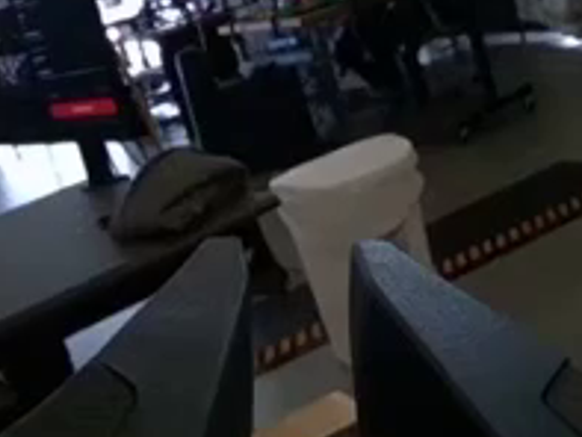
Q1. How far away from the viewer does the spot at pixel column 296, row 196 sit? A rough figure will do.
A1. approx. 9 feet

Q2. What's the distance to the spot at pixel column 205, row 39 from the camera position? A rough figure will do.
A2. approx. 16 feet

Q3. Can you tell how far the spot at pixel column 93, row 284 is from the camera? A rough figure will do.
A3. approx. 4 feet

